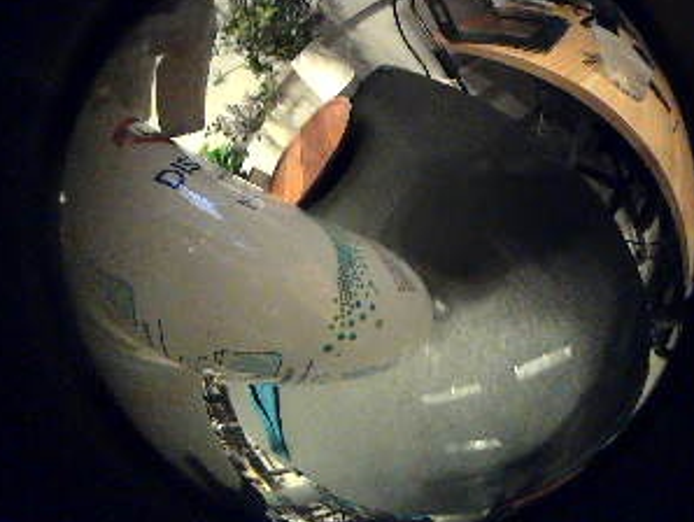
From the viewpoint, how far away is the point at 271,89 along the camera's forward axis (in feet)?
0.945

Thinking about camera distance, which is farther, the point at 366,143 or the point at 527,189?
the point at 366,143

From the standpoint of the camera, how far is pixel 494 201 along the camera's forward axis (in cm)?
10.1

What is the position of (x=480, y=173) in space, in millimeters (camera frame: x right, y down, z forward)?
(115, -71, 109)

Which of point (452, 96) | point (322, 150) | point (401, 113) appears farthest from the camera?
point (322, 150)

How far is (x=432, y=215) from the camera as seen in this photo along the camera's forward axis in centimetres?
14.1

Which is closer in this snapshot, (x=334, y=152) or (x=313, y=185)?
(x=334, y=152)

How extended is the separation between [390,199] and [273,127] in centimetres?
40.2

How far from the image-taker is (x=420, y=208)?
5.92 inches

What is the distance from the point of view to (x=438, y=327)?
126 millimetres

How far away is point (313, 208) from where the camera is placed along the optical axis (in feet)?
0.952

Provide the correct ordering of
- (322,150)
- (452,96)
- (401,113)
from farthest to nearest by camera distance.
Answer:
(322,150), (401,113), (452,96)

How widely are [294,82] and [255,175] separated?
29.7 centimetres

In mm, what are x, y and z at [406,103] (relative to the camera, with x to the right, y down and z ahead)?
(81, -231, 181)

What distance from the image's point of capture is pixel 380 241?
17.9 cm

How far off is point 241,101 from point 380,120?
0.363 meters

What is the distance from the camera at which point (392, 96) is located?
20.6 cm

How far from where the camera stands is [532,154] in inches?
2.87

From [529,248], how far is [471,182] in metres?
0.074

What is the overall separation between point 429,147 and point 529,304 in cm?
17.7

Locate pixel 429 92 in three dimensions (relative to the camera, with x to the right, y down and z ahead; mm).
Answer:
(109, -236, 153)

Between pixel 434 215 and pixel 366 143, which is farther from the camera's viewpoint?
pixel 366 143

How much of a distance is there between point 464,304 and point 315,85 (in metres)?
0.468
